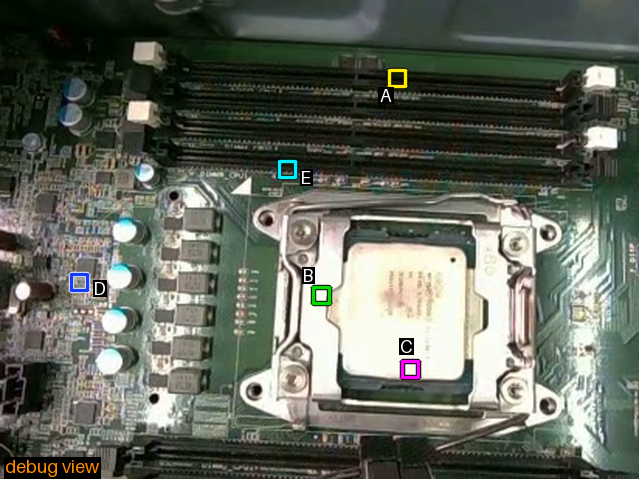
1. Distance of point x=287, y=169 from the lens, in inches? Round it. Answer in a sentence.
Its depth is about 8 inches.
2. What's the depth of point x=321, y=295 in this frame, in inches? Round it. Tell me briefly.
8 inches.
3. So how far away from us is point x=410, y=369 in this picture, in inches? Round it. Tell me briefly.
Close to 8 inches.
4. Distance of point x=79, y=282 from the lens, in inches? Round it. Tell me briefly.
About 8 inches.
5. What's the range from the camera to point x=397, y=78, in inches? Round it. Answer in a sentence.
It's 8 inches away.
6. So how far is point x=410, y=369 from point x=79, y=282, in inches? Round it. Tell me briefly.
~4 inches
